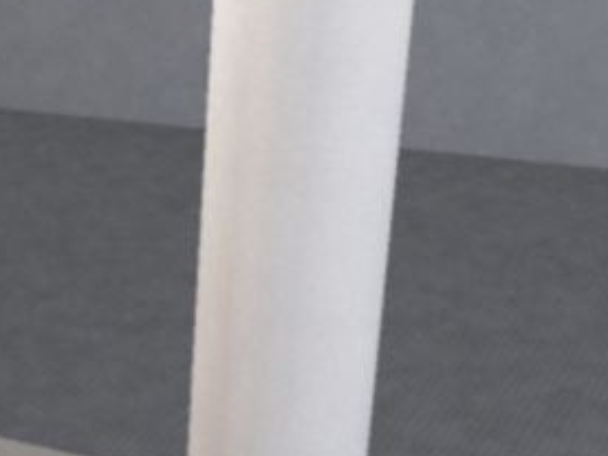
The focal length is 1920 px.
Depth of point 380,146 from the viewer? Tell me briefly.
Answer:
Roughly 28.7 inches.
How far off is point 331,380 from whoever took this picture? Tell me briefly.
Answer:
It's roughly 29.8 inches from the lens.
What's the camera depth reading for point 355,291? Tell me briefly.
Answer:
Around 29.5 inches.
